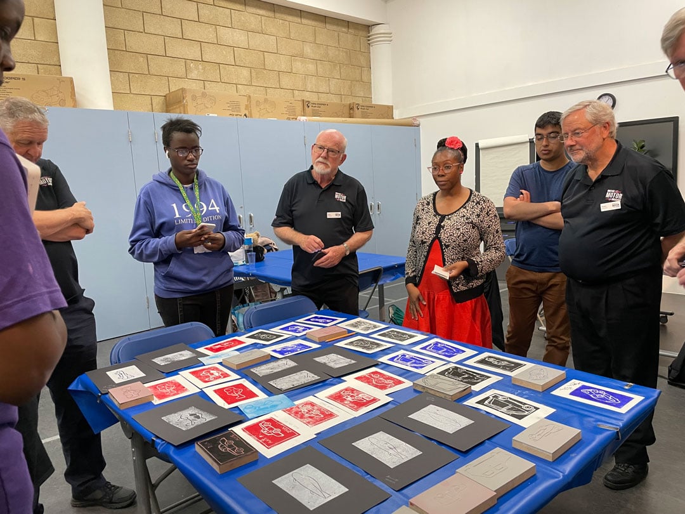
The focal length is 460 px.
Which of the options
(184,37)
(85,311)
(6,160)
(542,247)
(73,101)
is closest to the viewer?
(6,160)

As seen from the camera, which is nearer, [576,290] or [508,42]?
[576,290]

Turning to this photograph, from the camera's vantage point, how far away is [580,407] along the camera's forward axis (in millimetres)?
1254

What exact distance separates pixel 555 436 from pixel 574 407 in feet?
0.69

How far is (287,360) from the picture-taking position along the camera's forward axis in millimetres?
1667

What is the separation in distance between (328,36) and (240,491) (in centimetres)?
735

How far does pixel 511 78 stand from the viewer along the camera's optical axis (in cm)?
640

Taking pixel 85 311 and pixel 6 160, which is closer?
pixel 6 160

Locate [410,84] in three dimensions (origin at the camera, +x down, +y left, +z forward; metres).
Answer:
(-2.80, -1.11, 7.55)

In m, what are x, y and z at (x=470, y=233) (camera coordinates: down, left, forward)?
(-0.12, -0.65, 2.35)

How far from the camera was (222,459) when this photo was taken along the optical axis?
105 centimetres

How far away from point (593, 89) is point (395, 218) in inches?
122

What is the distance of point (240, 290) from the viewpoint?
427 cm

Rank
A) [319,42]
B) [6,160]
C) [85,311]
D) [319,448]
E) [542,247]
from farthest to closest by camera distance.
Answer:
[319,42] > [542,247] > [85,311] > [319,448] > [6,160]

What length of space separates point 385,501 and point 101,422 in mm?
1165

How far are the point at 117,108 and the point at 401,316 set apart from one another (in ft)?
13.2

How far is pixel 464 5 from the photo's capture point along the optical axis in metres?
6.72

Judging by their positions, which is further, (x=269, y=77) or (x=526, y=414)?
(x=269, y=77)

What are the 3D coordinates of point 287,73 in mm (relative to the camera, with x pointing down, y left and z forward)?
(-2674, 802, 6793)

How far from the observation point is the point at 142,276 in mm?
4793

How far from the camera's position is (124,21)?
5.31m

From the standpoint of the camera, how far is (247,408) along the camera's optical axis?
4.35 ft

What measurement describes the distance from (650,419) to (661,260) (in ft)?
2.21
